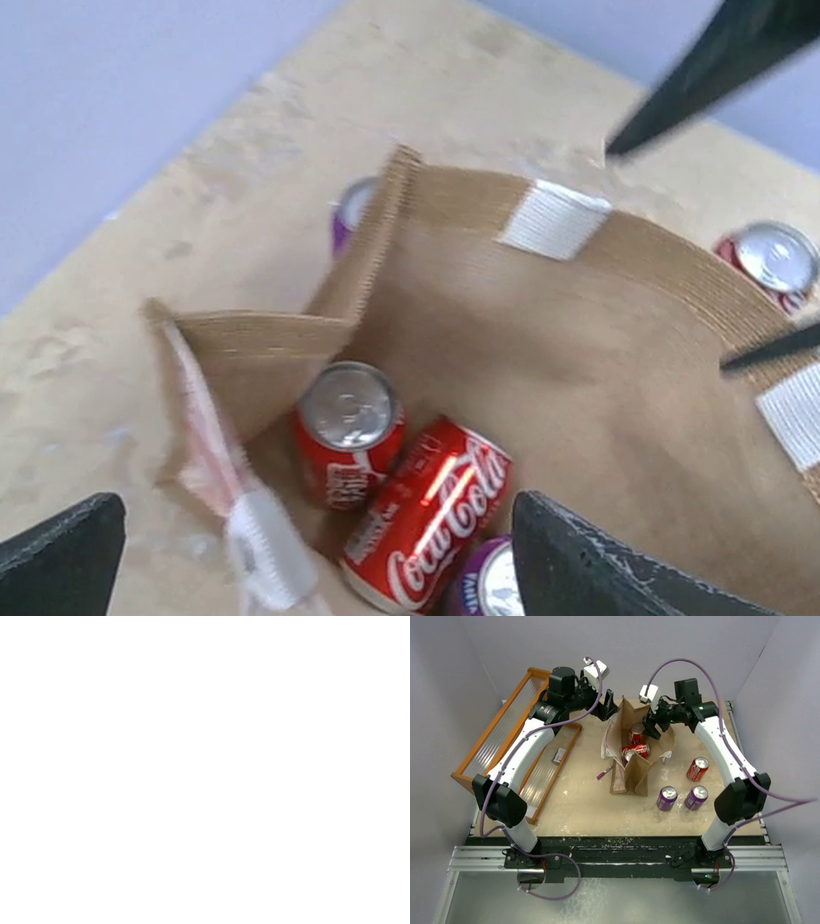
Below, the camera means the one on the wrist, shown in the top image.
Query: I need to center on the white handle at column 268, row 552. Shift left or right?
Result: left
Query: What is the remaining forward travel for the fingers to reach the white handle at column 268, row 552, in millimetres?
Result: approximately 24 millimetres
